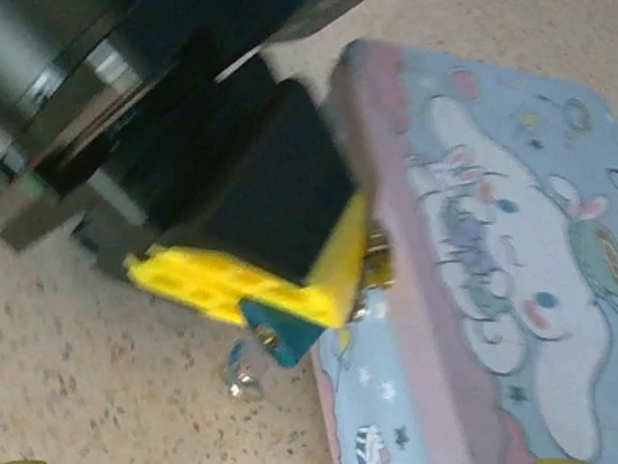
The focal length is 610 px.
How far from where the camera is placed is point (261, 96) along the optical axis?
0.536ft

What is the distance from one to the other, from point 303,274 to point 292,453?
0.093 meters

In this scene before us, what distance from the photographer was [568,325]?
7.23 inches

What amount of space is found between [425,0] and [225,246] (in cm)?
33.9

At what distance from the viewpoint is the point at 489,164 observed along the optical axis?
212mm

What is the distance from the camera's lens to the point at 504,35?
0.430 meters

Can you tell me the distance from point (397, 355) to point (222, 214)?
0.069 meters

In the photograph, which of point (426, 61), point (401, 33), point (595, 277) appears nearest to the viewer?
point (595, 277)

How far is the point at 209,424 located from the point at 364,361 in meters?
0.063

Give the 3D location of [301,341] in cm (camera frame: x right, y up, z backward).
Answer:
(-0.2, -3.2, -17.7)

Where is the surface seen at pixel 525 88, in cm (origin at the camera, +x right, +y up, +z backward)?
(8.5, 5.7, -24.9)

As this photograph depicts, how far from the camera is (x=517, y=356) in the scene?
16.9 cm

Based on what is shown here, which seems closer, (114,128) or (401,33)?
(114,128)

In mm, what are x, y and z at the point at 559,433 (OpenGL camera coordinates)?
(65, -53, -159)

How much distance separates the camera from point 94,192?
0.435ft

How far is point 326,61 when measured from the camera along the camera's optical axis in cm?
34.9

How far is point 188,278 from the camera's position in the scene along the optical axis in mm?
165

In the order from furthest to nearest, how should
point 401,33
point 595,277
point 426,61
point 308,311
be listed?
1. point 401,33
2. point 426,61
3. point 595,277
4. point 308,311

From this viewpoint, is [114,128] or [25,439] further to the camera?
[25,439]

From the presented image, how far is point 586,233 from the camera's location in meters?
0.212

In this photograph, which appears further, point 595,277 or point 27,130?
point 595,277

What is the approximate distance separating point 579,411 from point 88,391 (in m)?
0.153

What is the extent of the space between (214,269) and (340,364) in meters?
0.067
